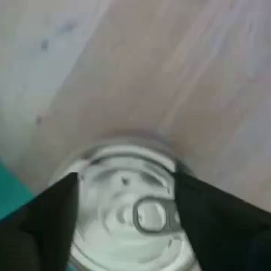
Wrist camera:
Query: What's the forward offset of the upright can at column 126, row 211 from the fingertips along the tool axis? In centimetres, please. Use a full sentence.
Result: Counting only the direction the gripper points, the upright can at column 126, row 211 is ahead of the jaw tips by 5.7cm.
